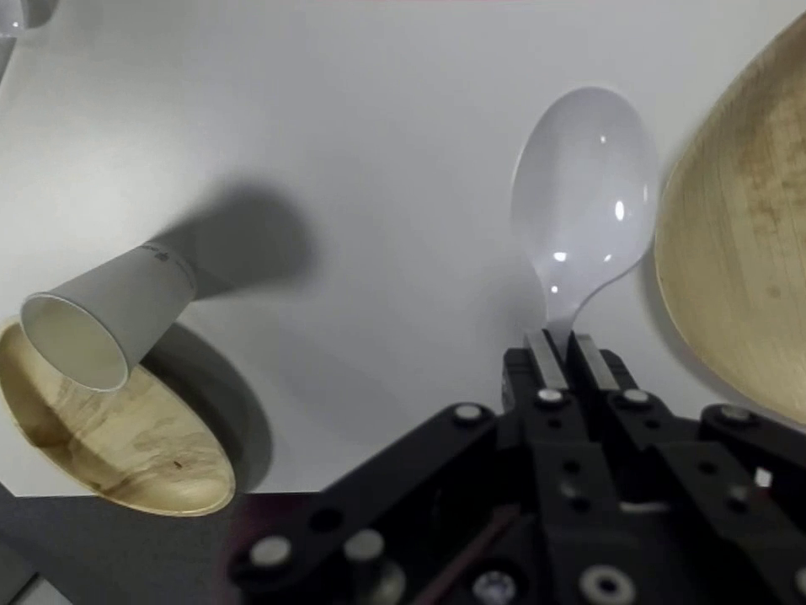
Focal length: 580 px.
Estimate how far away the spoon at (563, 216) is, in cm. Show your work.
Physical span ≈ 4.1 cm
Edge pixels: (510, 216), (654, 216)
Apparent span = 654 − 510 = 144 px
Distance from the camera = focal length × physical span ÷ apparent span = 580 × 4.1 ÷ 144 = 16.5 cm
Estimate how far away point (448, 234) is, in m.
0.349
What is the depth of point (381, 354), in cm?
42.0
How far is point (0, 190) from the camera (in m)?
0.435
